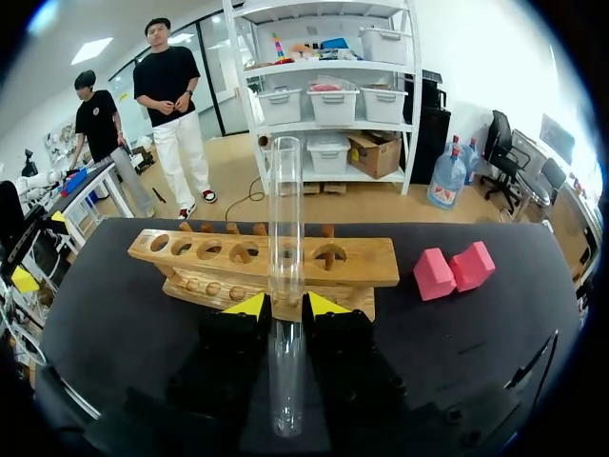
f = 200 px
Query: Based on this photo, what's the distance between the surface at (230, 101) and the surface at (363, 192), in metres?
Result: Around 2.648 m.
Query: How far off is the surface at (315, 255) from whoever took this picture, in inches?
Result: Around 5.3 in.
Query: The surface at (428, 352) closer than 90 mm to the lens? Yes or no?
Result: No.
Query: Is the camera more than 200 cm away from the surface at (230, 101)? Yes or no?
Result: Yes.
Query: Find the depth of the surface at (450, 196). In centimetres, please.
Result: Around 115.7 cm.
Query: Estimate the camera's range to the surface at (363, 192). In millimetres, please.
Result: Around 1518 mm.
